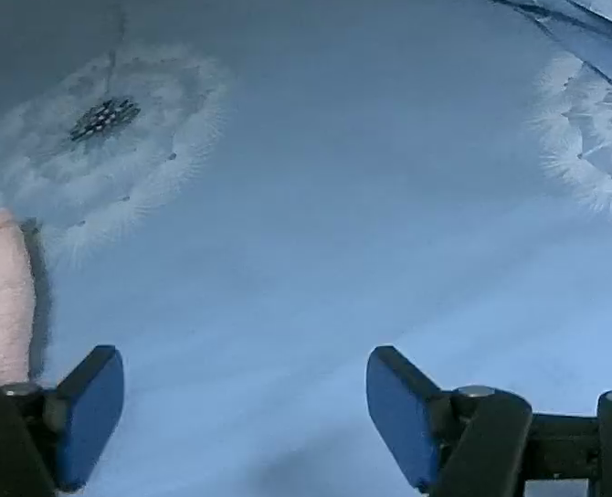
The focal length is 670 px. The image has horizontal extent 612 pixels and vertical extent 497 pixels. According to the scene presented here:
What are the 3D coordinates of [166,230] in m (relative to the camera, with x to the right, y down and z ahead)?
(-0.064, -0.008, 0.308)

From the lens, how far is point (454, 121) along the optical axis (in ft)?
1.006

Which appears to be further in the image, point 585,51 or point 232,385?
point 585,51

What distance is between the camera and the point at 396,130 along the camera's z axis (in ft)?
1.025

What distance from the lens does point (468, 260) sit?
0.251 m

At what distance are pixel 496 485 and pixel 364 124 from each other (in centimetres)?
26.5

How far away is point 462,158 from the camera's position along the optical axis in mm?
289

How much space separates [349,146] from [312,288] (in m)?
0.084

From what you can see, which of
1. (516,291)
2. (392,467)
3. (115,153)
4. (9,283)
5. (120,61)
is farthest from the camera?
(120,61)

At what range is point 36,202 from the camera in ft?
1.161

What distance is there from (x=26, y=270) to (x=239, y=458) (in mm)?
147

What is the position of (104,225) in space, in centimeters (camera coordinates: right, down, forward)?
(-9.8, -1.1, 32.3)

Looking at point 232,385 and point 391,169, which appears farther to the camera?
point 391,169

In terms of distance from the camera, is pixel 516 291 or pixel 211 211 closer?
pixel 516 291

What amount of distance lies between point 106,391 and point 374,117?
0.771 ft

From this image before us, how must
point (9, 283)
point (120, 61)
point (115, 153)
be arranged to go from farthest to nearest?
point (120, 61) > point (115, 153) > point (9, 283)

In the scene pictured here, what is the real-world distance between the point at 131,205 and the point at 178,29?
0.610 ft

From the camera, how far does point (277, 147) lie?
328mm

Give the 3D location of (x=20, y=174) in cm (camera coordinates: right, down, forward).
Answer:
(-16.9, -4.2, 37.9)

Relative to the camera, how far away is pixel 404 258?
0.260 meters

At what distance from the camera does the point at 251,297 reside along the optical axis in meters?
0.267

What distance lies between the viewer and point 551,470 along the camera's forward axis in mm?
91

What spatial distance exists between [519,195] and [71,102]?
0.971 ft
